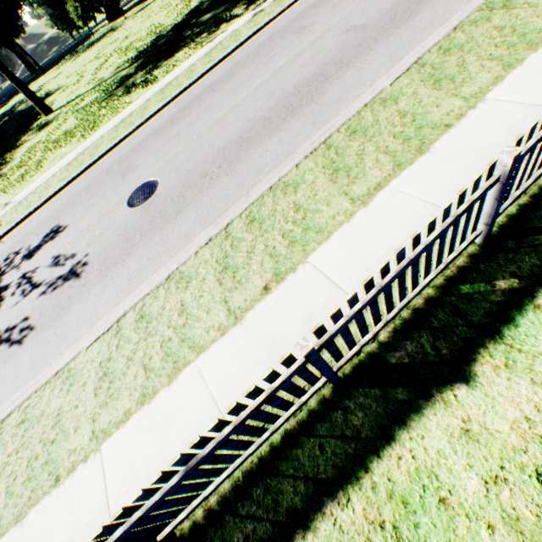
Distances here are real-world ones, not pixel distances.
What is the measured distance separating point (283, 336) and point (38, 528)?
4095 millimetres

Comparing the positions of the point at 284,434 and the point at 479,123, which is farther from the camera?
the point at 479,123

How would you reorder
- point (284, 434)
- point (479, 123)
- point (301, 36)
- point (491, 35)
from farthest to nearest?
point (301, 36) > point (491, 35) > point (479, 123) > point (284, 434)

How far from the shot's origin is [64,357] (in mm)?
5371

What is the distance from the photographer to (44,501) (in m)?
3.75

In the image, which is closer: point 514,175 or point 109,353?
point 514,175

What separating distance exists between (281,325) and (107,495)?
10.1 ft

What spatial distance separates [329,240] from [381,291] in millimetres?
1847

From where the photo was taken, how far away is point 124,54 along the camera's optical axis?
2402 cm

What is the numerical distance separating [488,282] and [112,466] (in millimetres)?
5267

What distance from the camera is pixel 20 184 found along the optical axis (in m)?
13.8

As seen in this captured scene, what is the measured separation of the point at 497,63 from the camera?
15.6 ft

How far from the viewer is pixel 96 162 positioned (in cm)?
1102

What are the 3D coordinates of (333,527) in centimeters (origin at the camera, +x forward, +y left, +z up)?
(254, -58, -240)

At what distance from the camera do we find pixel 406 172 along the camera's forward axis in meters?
4.29

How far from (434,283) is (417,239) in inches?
49.2

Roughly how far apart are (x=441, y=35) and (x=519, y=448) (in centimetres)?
775

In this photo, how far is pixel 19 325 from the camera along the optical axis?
21.9 feet

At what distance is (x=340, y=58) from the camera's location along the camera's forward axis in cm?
741

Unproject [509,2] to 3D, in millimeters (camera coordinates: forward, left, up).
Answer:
(5570, -4900, 5509)

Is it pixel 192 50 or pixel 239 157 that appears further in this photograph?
pixel 192 50

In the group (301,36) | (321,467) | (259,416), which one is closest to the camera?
(259,416)

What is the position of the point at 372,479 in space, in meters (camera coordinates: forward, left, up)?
(2.60, -0.97, -2.01)
